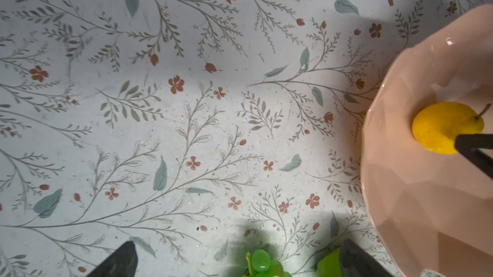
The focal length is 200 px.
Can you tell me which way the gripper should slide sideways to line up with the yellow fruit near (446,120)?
right
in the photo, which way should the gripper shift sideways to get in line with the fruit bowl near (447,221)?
right
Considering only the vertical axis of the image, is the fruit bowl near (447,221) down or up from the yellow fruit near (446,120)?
down
